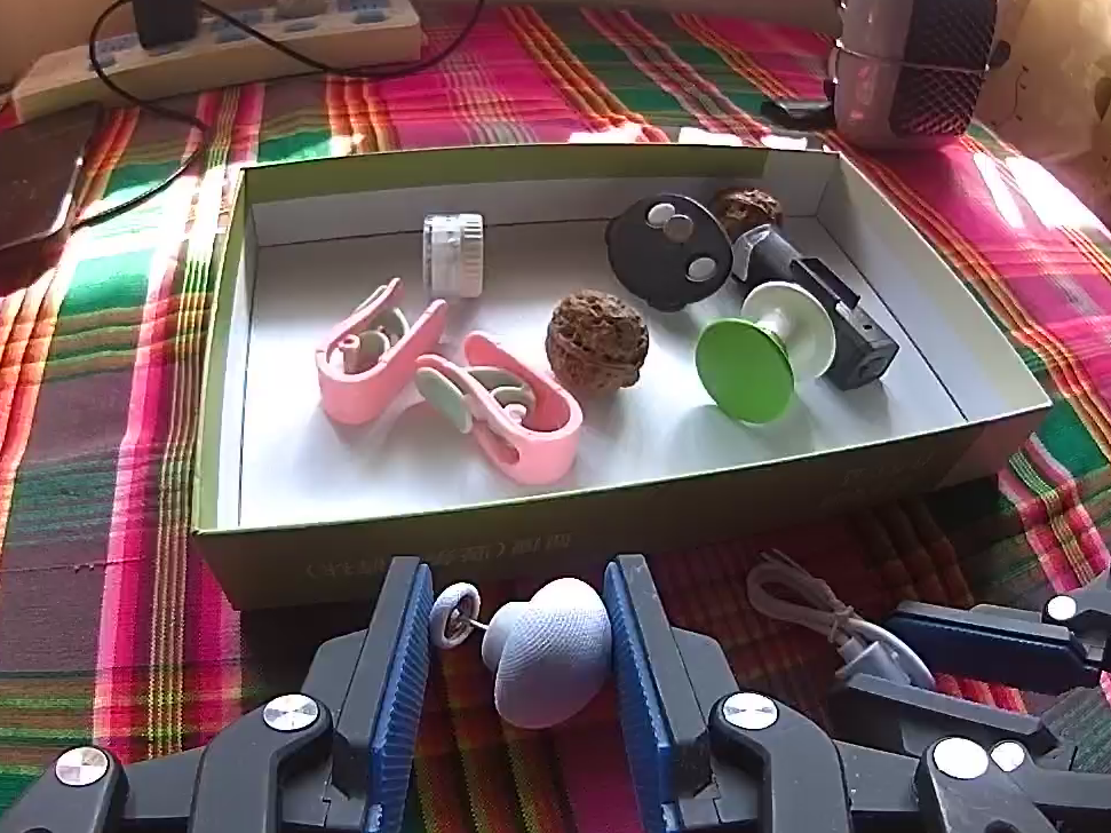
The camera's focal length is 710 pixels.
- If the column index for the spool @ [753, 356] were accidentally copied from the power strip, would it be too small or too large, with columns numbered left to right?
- Too small.
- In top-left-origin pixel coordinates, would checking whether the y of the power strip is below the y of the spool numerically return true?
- Yes.
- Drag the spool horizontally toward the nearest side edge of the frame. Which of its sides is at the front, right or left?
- Right.
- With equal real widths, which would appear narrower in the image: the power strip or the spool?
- The power strip.
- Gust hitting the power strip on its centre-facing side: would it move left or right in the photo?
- Left.
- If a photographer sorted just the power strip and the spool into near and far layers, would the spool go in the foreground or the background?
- The foreground.
